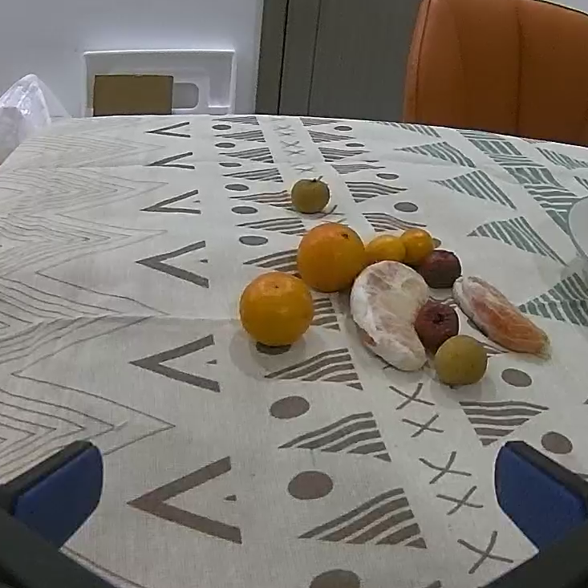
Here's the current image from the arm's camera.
[request] Which horizontal direction in the image must a gripper holding the small brownish fruit @ x=435, y=321 go to deliver it to the small orange fruit @ x=274, y=299, right or left?
[reply] left
[request] From the camera's spot, on which side of the small orange fruit @ x=274, y=299 should I tell someone to look for the small brownish fruit @ x=435, y=321, left or right?
[reply] right
